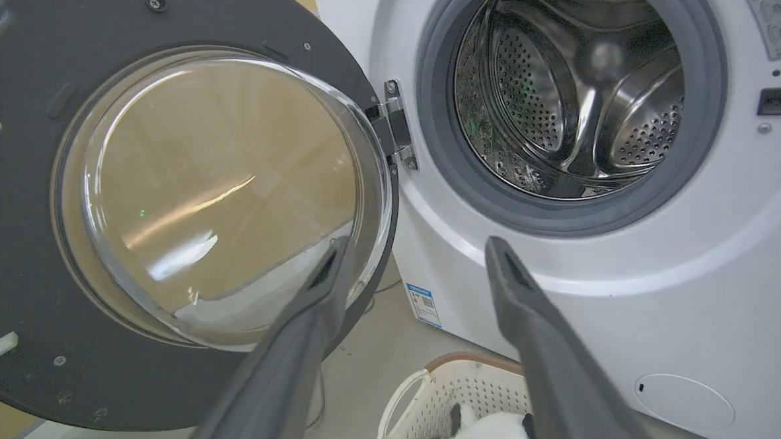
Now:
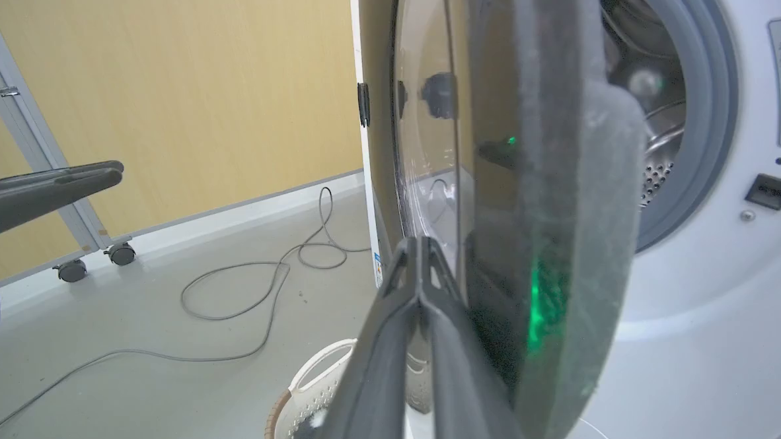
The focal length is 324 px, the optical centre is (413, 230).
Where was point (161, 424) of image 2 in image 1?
out of view
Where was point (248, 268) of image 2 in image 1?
hidden
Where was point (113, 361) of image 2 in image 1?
out of view
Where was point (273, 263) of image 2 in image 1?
hidden
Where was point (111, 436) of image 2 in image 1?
out of view
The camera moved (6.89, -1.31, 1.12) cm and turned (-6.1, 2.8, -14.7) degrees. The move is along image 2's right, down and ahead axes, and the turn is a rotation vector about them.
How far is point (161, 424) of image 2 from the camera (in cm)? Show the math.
In image 1: out of view, so can't triangulate
Estimated depth ≈ 52.9 cm
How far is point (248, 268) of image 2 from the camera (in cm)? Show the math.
In image 1: hidden, so can't triangulate
Estimated depth ≈ 86.8 cm
